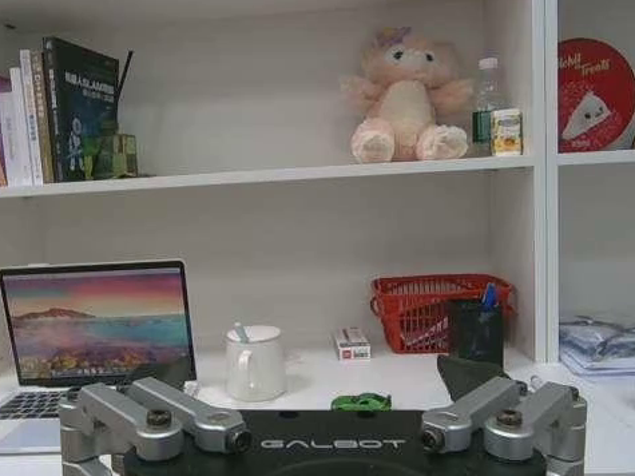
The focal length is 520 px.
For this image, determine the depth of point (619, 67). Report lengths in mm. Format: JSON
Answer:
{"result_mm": 1003}
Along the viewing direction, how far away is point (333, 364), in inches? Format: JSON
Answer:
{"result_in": 36.5}
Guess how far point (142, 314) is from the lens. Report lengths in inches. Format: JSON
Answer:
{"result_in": 31.8}
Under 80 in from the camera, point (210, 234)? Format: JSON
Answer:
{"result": true}
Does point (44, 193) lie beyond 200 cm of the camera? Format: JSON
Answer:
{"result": false}
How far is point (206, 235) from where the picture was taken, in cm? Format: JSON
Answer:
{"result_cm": 111.2}
